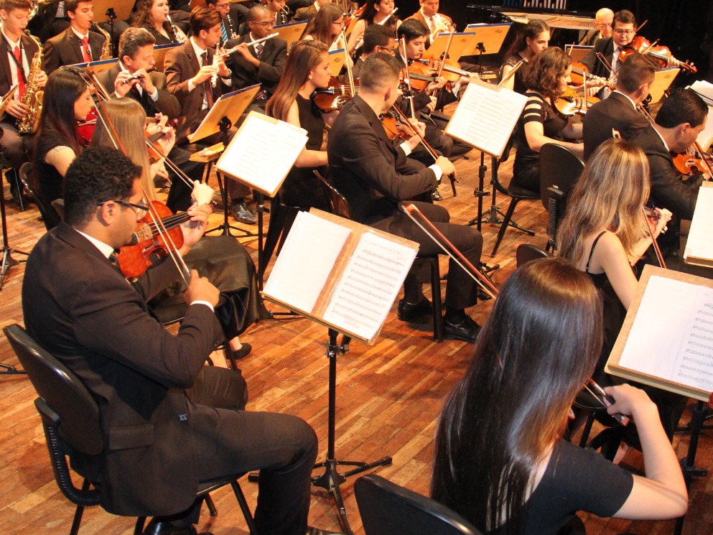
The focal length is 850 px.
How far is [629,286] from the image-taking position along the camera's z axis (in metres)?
2.87

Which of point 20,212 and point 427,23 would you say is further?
point 427,23

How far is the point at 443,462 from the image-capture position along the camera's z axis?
184cm

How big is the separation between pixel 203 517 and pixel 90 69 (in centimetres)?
276

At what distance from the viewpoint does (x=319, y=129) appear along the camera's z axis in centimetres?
486

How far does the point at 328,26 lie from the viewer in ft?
19.3

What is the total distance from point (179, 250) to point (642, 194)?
1.72 meters

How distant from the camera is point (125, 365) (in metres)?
2.29

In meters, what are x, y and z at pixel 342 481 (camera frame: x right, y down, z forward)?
(-0.05, 0.78, 3.18)

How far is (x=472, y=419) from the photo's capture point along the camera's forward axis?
1789mm

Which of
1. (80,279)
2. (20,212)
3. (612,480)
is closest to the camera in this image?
(612,480)

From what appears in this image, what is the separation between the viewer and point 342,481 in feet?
10.5

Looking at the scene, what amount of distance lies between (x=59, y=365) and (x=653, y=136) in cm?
296

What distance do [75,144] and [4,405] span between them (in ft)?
3.86

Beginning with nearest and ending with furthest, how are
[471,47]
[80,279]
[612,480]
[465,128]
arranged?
[612,480], [80,279], [465,128], [471,47]

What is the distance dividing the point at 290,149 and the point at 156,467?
2.00m

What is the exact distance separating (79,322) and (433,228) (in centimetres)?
170

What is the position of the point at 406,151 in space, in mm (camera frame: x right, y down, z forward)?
(264, -609, 4438)

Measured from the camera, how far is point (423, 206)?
4.26m

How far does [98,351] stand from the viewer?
2.24 m

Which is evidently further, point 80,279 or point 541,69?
point 541,69

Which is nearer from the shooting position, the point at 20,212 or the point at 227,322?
the point at 227,322

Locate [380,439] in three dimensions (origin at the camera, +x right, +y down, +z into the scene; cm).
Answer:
(10, 69, 349)
